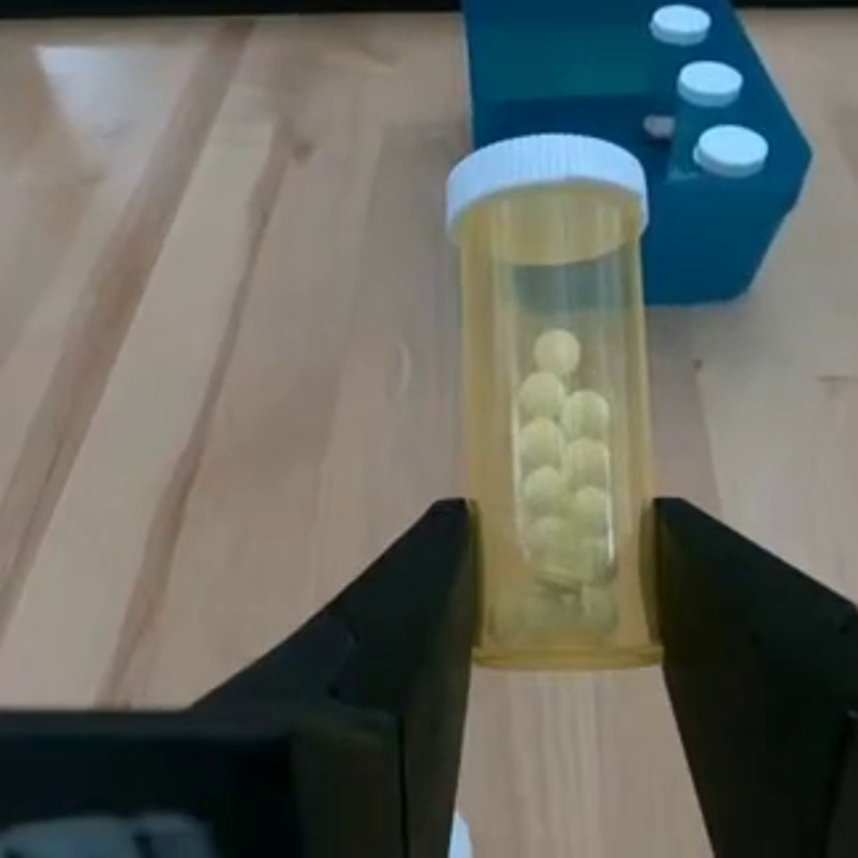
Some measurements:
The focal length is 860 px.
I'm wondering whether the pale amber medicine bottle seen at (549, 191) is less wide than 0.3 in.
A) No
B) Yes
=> A
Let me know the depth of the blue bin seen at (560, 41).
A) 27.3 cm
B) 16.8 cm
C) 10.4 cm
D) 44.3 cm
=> D
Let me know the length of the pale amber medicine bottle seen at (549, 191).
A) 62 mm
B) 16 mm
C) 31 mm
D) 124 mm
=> A
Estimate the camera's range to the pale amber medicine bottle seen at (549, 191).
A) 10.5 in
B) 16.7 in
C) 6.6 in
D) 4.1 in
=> D
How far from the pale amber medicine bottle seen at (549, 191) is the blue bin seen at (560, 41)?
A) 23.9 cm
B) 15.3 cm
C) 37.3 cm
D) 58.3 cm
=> C
